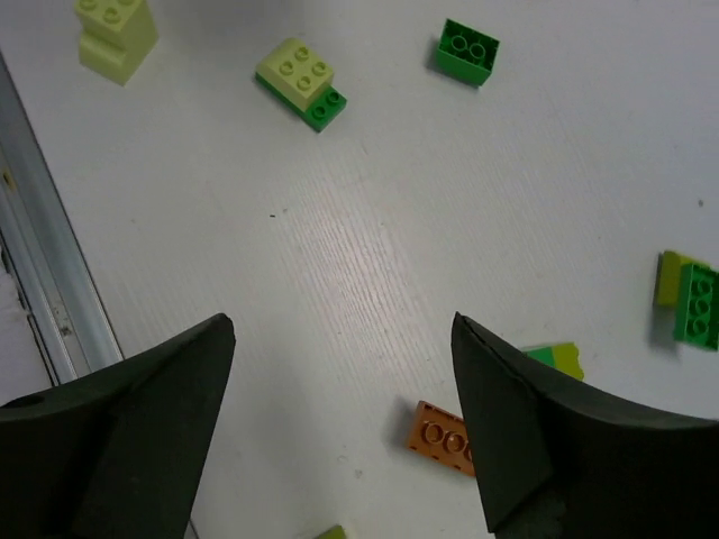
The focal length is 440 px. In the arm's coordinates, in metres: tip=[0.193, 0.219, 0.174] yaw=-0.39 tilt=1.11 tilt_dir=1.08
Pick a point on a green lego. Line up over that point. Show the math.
Green lego: at (465, 55)
Going straight down, the gripper lands at: (305, 347)
Gap right in the image ~ 0.117 m
Gap up in the image ~ 0.230 m
Image right, in the arm's axes = (cos(yaw), sin(yaw)) = (cos(-0.39), sin(-0.39)) = (0.925, -0.380)
Image up, in the arm's axes = (-sin(yaw), cos(yaw)) = (0.380, 0.925)
Move = gap right * image right + gap up * image up = 0.117 * (0.925, -0.380) + 0.230 * (0.380, 0.925) = (0.196, 0.168) m
New position = tip + move = (0.193, 0.219) + (0.196, 0.168) = (0.389, 0.387) m
Length of the move = sqrt(0.196**2 + 0.168**2) = 0.258 m
Lined up before moving (within 0.02 m)? 0.258 >= 0.02, so no
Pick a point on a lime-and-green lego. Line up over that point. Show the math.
Lime-and-green lego: at (118, 36)
Going straight down, the gripper lands at: (305, 347)
Gap right in the image ~ -0.130 m
Gap up in the image ~ 0.195 m
Image right, in the arm's axes = (cos(yaw), sin(yaw)) = (cos(-0.39), sin(-0.39)) = (0.925, -0.380)
Image up, in the arm's axes = (-sin(yaw), cos(yaw)) = (0.380, 0.925)
Move = gap right * image right + gap up * image up = -0.130 * (0.925, -0.380) + 0.195 * (0.380, 0.925) = (-0.046, 0.230) m
New position = tip + move = (0.193, 0.219) + (-0.046, 0.230) = (0.147, 0.449) m
Length of the move = sqrt((-0.046)**2 + 0.230**2) = 0.235 m
Lined up before moving (within 0.02 m)? 0.235 >= 0.02, so no
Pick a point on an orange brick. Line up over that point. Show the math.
Orange brick: at (438, 437)
Going straight down, the gripper lands at: (305, 347)
Gap right in the image ~ 0.085 m
Gap up in the image ~ -0.058 m
Image right, in the arm's axes = (cos(yaw), sin(yaw)) = (cos(-0.39), sin(-0.39)) = (0.925, -0.380)
Image up, in the arm's axes = (-sin(yaw), cos(yaw)) = (0.380, 0.925)
Move = gap right * image right + gap up * image up = 0.085 * (0.925, -0.380) + (-0.058) * (0.380, 0.925) = (0.057, -0.086) m
New position = tip + move = (0.193, 0.219) + (0.057, -0.086) = (0.250, 0.133) m
Length of the move = sqrt(0.057**2 + (-0.086)**2) = 0.103 m
Lined up before moving (within 0.02 m)? 0.103 >= 0.02, so no
